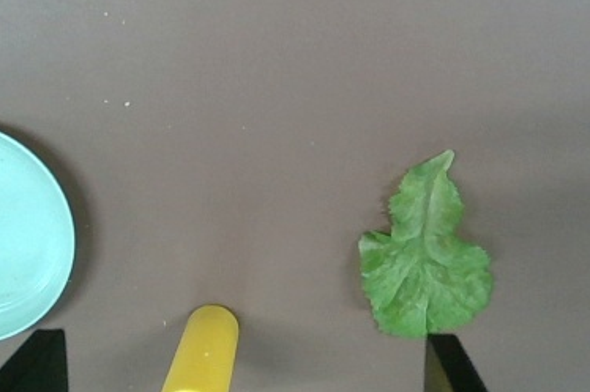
For someone standing opposite the camera and facing it, is the ruffled green lettuce leaf to their right or left of the yellow squeeze bottle @ <196, 378>?
left
Which direction would be a mistaken instruction for sliding from the yellow squeeze bottle @ <196, 378> over to the ruffled green lettuce leaf in this image, left or right?
left
Ranking the objects by how close they appear to the image's bottom edge, closest first, does the yellow squeeze bottle @ <196, 378> rank above the ruffled green lettuce leaf?
yes
